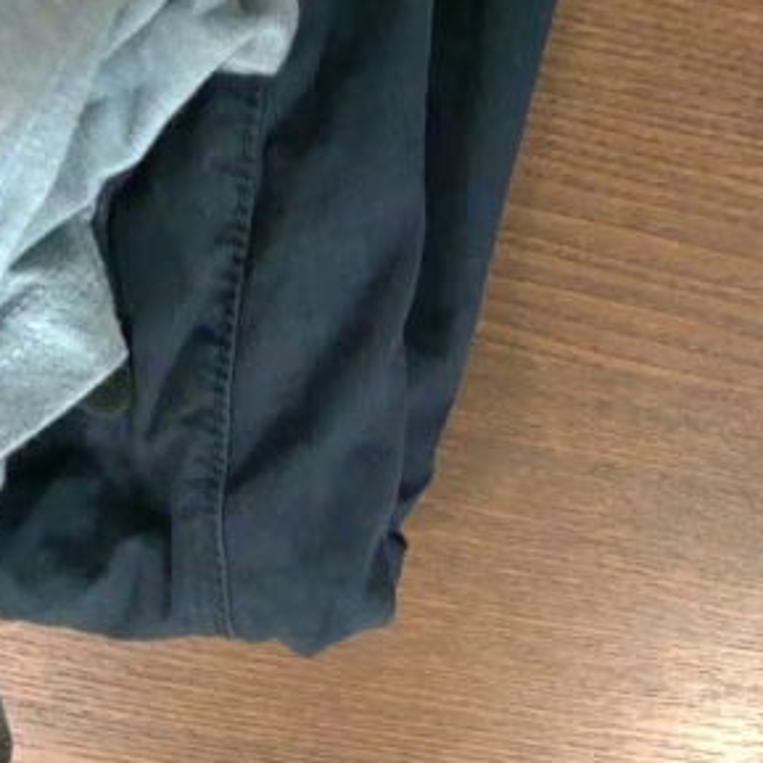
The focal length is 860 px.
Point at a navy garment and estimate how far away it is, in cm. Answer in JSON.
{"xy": [199, 513], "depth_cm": 18.2}
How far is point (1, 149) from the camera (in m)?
0.13
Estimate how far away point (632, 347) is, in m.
0.22
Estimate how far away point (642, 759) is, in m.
0.25
